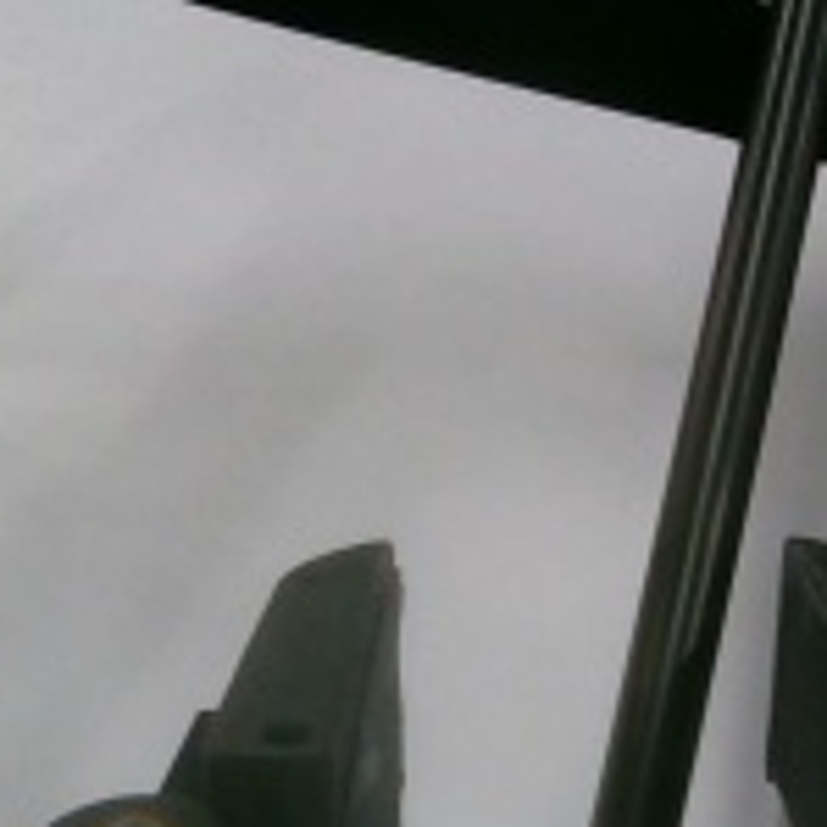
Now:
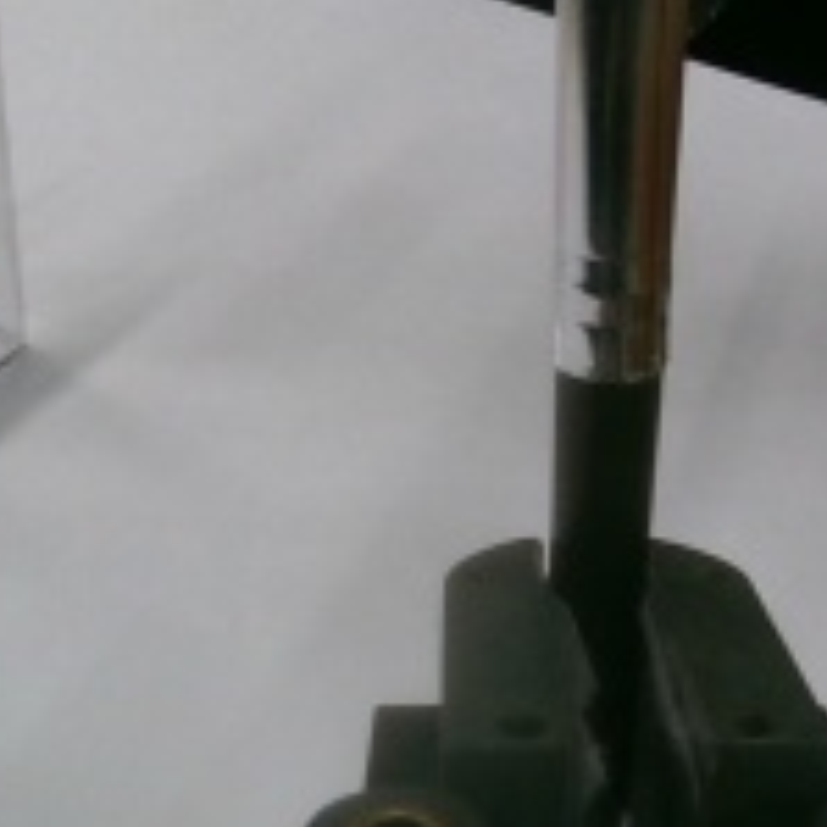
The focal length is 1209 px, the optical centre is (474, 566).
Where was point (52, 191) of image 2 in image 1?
out of view
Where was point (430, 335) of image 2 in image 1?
[262, 339]
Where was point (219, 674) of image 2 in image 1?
[30, 666]
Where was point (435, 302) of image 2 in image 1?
[268, 309]
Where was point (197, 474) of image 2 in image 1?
[11, 474]
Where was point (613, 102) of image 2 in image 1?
moved
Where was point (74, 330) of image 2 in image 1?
out of view
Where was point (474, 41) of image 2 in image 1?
[308, 79]
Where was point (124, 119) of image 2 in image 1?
out of view
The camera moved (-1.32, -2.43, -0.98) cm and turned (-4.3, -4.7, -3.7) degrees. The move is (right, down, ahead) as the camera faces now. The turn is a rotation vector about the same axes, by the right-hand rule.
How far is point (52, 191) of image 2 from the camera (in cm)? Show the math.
In image 1: out of view, so can't triangulate
Estimated depth ≈ 34.7 cm
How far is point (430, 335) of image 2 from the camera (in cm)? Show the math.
In image 1: (262, 339)
Lens distortion: small
With the camera's turn undone = (262, 339) rotated by (4.3, 4.7, 3.7) degrees = (378, 236)
Parallax in y = 236 - 335 = -99 px
Pixels from centre = 236 - 566 = -330 px
Depth = (focal length × move down - pixels from centre × move ahead) / parallax = (1209 × (-2.43) - (-330) × (-0.98)) / (-99) = (-2937.87 - 323.4) / (-99) = -3261.27 / (-99) = 32.9 cm
